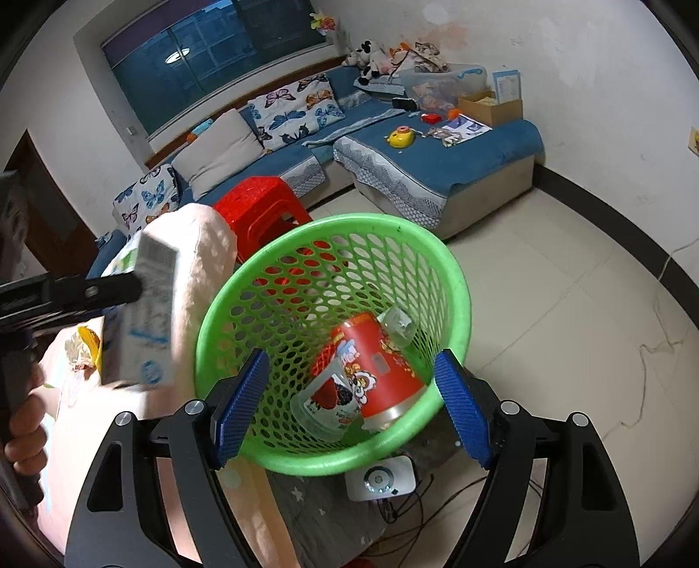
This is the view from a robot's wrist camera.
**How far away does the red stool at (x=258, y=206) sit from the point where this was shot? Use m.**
About 0.810 m.

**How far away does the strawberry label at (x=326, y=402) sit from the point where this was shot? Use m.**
About 0.307 m.

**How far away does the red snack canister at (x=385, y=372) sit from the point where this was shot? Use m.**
About 0.264 m.

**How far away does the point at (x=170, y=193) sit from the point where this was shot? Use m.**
About 1.528 m.

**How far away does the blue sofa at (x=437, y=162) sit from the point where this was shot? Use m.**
About 0.868 m.

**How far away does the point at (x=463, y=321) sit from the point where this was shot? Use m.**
About 0.181 m.

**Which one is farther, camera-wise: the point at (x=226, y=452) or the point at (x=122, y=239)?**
The point at (x=122, y=239).

